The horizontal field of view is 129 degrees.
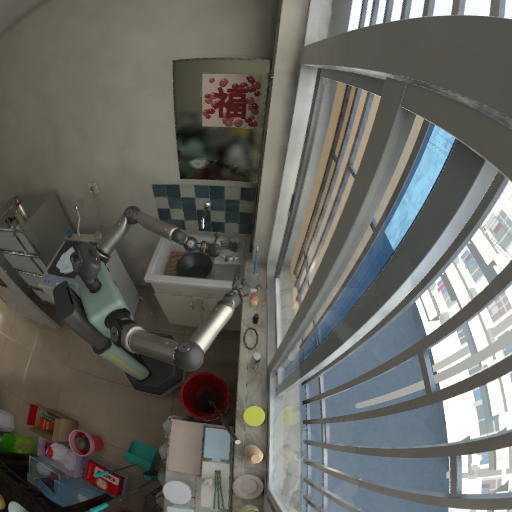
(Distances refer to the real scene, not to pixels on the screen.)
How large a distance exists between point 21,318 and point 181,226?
101.54 inches

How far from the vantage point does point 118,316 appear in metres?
0.791

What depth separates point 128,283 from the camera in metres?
1.880

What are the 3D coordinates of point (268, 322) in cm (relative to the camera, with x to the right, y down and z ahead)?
(6.5, 34.6, 114.5)

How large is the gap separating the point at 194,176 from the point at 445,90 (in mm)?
1379

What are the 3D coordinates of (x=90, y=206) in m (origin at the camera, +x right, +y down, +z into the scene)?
(-1.339, -0.400, 1.467)

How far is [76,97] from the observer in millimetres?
828

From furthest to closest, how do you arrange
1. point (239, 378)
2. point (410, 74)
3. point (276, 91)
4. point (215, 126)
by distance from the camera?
point (215, 126)
point (239, 378)
point (276, 91)
point (410, 74)

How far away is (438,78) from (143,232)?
6.264 ft

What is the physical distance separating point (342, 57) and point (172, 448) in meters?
1.522

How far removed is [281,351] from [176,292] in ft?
3.457

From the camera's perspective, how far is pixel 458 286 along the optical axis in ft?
27.327

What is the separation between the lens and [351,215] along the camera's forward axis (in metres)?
0.297

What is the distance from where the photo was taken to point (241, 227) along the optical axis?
1.628 meters

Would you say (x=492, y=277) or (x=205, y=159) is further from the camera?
(x=492, y=277)

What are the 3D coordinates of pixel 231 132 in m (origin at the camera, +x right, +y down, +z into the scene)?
(-0.134, -0.674, 1.109)

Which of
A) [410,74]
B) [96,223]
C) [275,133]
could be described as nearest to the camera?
[410,74]

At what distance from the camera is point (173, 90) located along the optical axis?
0.909 metres

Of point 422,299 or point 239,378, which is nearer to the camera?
point 239,378

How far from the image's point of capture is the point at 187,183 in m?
1.363

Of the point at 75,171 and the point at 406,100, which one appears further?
the point at 75,171

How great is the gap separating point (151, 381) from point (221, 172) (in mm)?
1573

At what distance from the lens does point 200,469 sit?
0.737 meters
